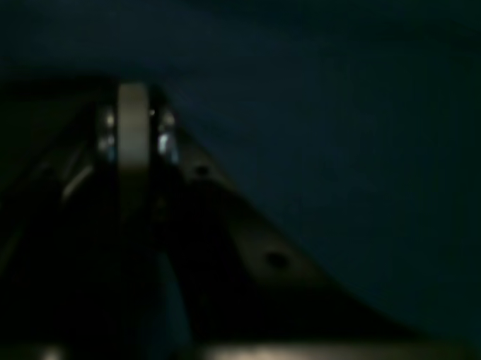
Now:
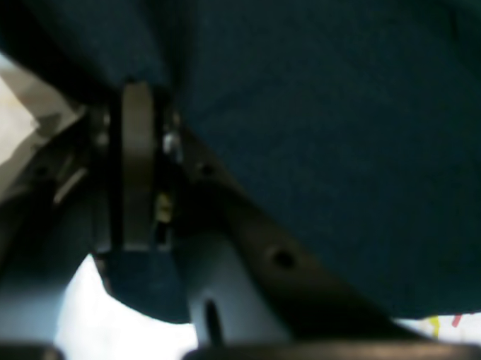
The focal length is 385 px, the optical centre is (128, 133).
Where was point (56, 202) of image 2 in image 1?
on the gripper
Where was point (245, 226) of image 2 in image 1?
on the gripper
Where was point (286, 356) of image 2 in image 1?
on the gripper
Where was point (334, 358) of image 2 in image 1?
on the gripper
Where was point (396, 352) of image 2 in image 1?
on the gripper
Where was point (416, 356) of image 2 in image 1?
on the gripper
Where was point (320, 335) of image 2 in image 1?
on the gripper
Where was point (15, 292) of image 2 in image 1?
on the gripper
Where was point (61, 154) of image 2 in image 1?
on the gripper
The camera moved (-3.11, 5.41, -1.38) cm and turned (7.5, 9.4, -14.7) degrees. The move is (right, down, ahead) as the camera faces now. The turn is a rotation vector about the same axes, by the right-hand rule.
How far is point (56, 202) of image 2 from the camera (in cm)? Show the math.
In image 1: it moves with the camera, so can't triangulate
Estimated depth ≈ 8.0 cm
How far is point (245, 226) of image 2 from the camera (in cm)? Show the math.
In image 1: it moves with the camera, so can't triangulate
Estimated depth ≈ 7.2 cm
